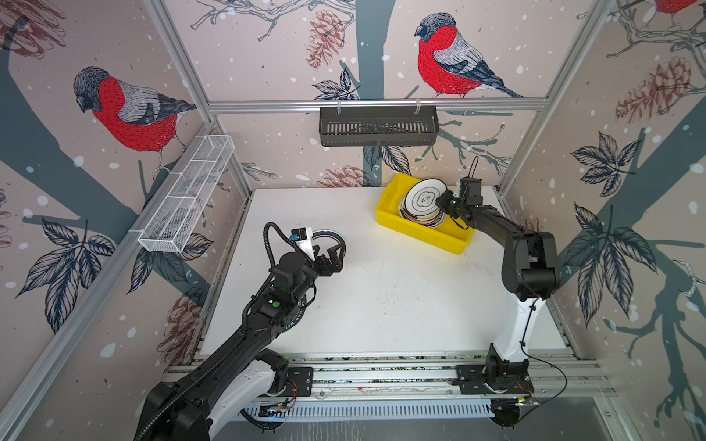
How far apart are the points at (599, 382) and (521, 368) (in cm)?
31.2
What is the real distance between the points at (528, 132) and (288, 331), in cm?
113.7
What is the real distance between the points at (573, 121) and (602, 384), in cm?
86.2
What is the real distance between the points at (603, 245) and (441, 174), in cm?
61.7
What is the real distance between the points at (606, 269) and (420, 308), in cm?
52.7
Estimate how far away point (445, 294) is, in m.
0.92
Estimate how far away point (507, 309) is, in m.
0.62
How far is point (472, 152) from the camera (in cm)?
115.8
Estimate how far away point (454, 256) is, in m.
1.02
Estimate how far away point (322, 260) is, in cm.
69.1
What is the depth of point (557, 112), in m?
0.96
